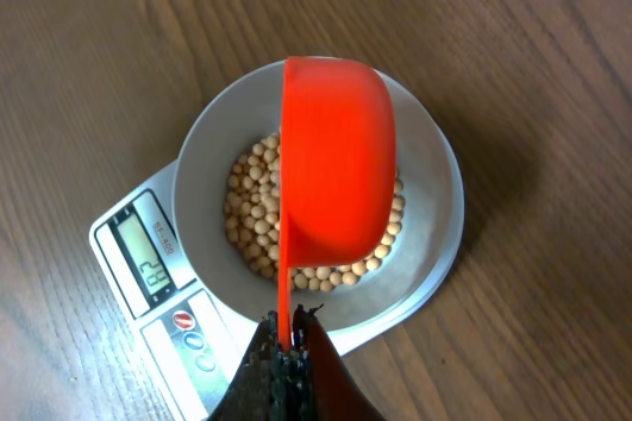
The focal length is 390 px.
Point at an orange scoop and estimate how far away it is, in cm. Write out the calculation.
Position in the image: (338, 126)
Opposite edges: (280, 203), (390, 205)
Apparent size = sqrt((390 - 280)**2 + (205 - 203)**2) = 110 px
Real size ~ 2.8 cm
Distance = focal length * real size / apparent size = 390 * 2.8 / 110 = 9.9 cm
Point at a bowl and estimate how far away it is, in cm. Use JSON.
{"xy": [238, 119], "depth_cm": 19.0}
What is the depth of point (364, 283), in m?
0.190
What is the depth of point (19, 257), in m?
0.288
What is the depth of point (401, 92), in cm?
15.7
